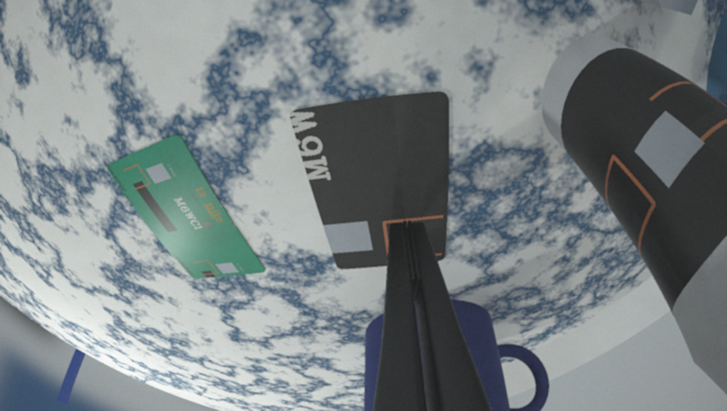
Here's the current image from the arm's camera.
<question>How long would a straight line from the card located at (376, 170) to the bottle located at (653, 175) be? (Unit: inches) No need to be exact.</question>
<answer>4</answer>
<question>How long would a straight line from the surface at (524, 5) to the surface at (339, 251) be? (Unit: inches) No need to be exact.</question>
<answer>5</answer>
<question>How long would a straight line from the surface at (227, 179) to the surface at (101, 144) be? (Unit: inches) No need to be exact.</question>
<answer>3</answer>
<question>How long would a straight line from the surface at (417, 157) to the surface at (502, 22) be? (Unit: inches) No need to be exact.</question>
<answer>2</answer>
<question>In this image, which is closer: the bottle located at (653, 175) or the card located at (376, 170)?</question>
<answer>bottle</answer>
